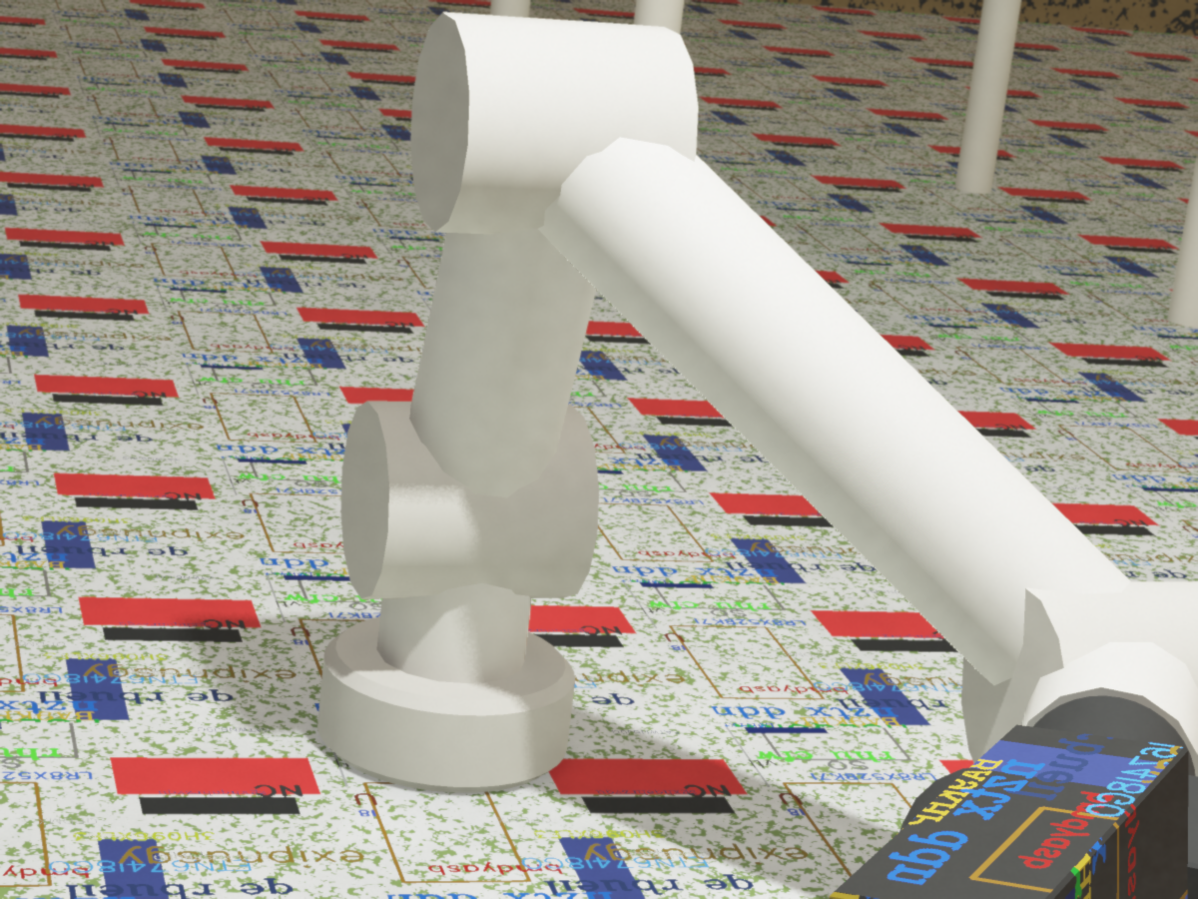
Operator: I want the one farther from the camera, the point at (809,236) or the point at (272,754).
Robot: the point at (809,236)
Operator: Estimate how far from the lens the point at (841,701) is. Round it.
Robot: 109 cm
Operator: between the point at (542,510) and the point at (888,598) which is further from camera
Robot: the point at (888,598)
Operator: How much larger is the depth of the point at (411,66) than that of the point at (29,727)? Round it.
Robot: 141 cm
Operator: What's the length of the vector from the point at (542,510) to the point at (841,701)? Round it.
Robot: 20 cm
